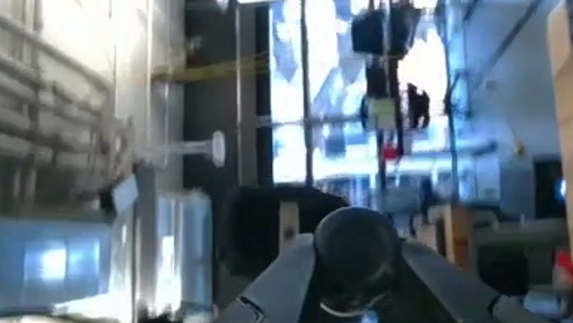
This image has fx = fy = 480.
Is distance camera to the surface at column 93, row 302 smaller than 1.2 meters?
no
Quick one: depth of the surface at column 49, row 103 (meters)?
approximately 2.81 meters
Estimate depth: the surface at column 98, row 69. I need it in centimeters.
approximately 320 centimeters
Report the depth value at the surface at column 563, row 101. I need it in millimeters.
approximately 552 millimeters
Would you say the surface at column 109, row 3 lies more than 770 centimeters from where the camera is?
no
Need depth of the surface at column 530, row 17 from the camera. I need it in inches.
approximately 99 inches
